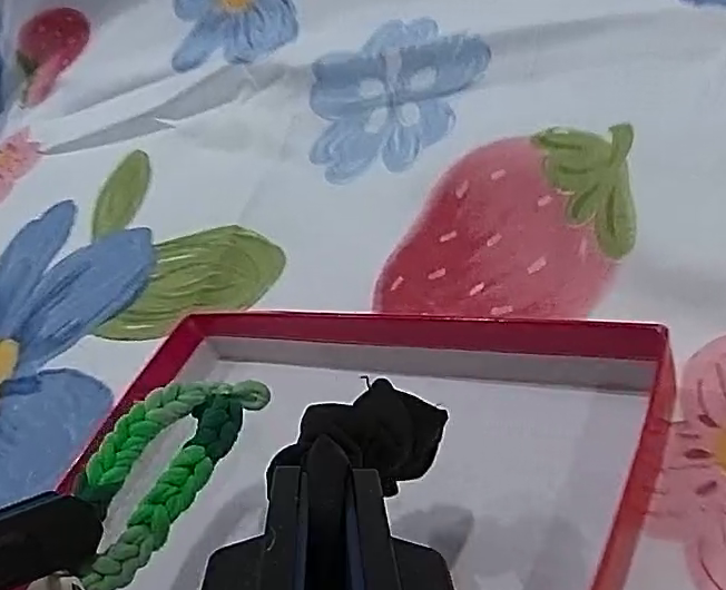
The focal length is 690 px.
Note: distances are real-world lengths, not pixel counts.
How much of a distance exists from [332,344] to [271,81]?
21.0 centimetres

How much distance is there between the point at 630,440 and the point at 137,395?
0.660ft

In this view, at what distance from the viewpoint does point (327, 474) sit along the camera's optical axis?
0.13 metres

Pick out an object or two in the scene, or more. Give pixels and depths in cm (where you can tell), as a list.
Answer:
- black scrunchie [392, 423]: 14.4 cm
- bracelet [170, 472]
- box [635, 504]: 15.8 cm

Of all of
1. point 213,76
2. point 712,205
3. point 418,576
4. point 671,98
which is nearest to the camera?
point 418,576

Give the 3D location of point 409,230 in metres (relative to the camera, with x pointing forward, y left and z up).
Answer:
(0.305, -0.021, 0.029)

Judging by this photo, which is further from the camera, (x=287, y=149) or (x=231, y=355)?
(x=287, y=149)

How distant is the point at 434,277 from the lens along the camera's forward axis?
0.913 feet

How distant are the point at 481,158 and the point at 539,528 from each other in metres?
0.17

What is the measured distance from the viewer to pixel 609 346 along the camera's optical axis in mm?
194

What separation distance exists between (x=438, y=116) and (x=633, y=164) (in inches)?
4.67

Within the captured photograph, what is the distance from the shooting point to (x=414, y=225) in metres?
0.30

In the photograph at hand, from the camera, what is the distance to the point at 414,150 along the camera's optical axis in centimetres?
33.2

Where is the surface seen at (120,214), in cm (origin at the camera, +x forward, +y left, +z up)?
(41.5, 15.3, 5.2)

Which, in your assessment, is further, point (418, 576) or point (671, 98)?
point (671, 98)

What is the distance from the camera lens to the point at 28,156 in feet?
1.72

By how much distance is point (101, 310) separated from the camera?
355 millimetres

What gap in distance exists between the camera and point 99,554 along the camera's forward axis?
17.3cm
